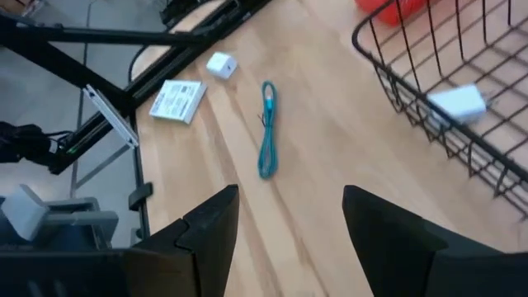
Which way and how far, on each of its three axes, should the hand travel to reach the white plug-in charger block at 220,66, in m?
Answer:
0.091 to the left; 0.029 up; 0.406 forward
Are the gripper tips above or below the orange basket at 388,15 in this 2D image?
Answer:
below
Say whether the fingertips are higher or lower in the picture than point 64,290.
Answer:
higher
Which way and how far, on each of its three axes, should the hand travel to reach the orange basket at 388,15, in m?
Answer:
0.154 to the right; 0.101 up; 0.304 forward
